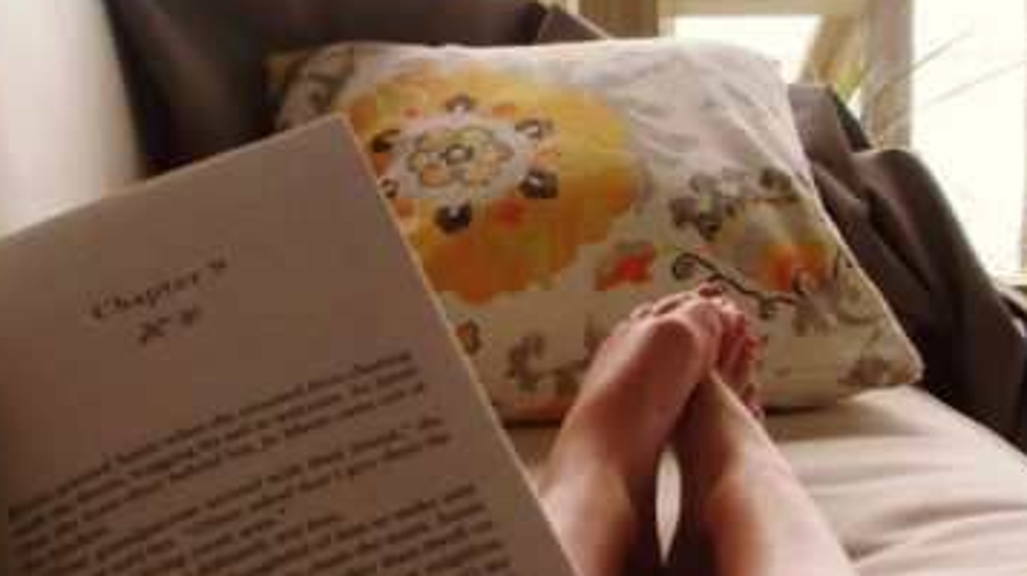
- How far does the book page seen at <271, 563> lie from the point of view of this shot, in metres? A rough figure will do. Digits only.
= 0.52
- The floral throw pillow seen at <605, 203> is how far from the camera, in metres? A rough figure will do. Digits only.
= 1.16
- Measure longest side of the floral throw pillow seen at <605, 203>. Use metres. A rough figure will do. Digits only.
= 0.39
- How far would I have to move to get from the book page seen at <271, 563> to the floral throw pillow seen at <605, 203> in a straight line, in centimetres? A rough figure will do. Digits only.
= 67
